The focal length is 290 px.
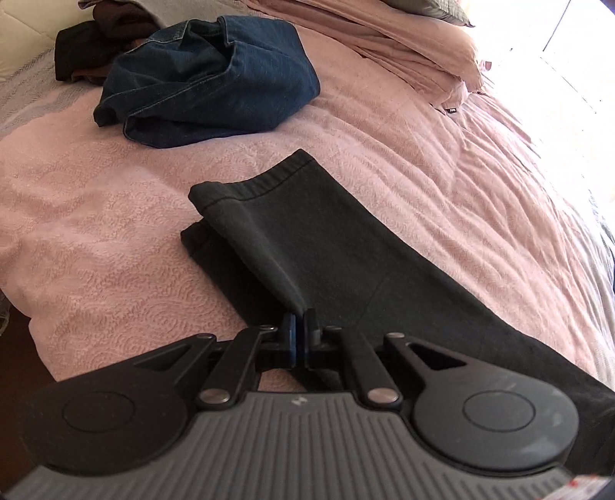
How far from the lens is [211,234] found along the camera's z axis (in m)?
0.20

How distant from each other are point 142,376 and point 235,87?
26.5 centimetres

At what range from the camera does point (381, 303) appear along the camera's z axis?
205 millimetres

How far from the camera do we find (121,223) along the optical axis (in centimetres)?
19.7

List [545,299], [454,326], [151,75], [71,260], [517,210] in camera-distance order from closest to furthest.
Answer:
1. [71,260]
2. [454,326]
3. [151,75]
4. [545,299]
5. [517,210]

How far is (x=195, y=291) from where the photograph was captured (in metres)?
0.18

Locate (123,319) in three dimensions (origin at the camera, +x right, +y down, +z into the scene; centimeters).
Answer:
(-11.5, 4.9, 15.6)

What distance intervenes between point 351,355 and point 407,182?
30.5 cm

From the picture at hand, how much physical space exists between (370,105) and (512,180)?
310mm

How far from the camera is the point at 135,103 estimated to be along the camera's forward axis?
23.1 cm

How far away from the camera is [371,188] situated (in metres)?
0.30

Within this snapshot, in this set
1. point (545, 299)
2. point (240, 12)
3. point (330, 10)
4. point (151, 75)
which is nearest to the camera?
point (151, 75)

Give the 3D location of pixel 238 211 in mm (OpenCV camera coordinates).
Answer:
(-44, -22, 192)

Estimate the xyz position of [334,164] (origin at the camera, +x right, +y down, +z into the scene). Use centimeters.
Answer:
(3.7, -8.8, 31.1)

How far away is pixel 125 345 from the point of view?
148 mm

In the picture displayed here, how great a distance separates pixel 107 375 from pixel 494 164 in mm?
605

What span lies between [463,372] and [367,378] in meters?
0.03

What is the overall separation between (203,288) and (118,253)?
7.3 centimetres

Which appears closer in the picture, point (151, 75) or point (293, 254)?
point (293, 254)

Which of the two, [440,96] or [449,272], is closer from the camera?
[449,272]

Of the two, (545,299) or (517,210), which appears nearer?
(545,299)

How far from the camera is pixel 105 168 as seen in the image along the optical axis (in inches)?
9.02

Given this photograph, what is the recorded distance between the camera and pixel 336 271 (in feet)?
0.69
